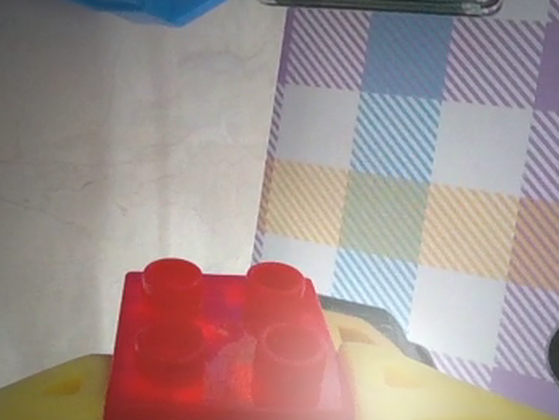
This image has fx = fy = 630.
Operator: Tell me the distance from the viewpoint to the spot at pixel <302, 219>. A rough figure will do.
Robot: 29 in.
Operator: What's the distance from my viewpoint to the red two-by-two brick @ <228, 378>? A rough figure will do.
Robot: 3 in.
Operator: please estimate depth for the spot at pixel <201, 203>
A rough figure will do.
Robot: 22 in.
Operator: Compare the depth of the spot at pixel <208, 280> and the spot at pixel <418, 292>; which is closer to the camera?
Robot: The spot at pixel <208, 280>.
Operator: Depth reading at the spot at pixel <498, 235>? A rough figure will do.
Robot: 26 in.
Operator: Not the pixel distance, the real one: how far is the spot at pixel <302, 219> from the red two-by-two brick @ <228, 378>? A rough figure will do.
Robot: 26 in.
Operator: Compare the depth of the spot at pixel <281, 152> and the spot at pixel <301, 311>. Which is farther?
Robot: The spot at pixel <281, 152>.
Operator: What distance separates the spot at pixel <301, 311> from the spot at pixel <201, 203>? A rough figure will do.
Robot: 18 in.
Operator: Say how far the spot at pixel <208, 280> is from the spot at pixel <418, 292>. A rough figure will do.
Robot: 24 in.
